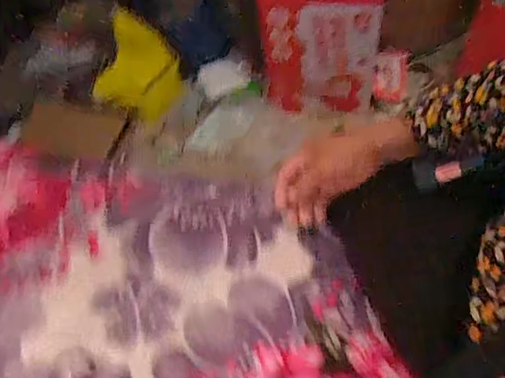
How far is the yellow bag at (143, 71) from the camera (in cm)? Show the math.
Endpoints: (141, 18), (103, 103)
True span ≈ 22.6 cm
Span in pixels = √((141 - 103)² + (103 - 18)²) = 93 px
Focal length ≈ 500 px
Distance from the camera = focal length × true span / span in pixels = 500 × 22.6 / 93 = 121.5 cm
